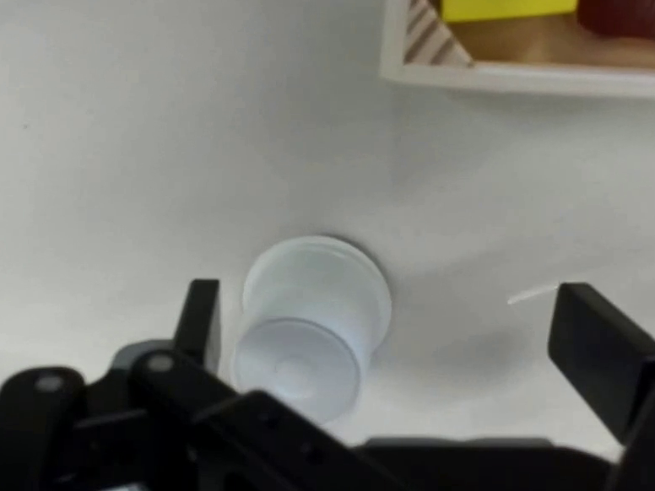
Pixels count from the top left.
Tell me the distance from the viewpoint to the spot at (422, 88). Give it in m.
0.183 meters.
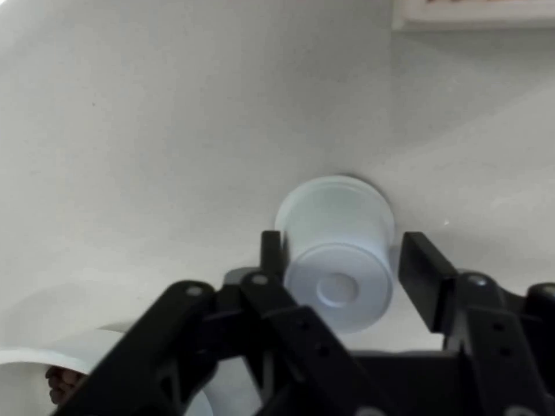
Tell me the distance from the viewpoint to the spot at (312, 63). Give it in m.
0.162 meters.
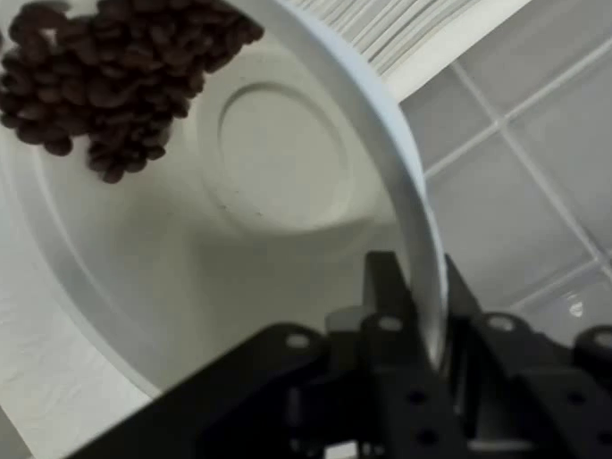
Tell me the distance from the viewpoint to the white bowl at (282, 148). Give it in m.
0.208 meters.
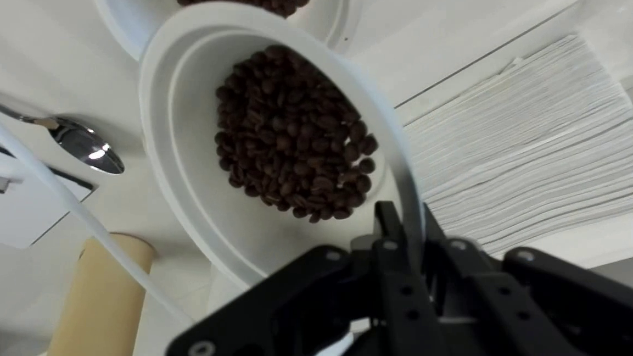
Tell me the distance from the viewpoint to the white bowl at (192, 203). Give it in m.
0.228 meters.
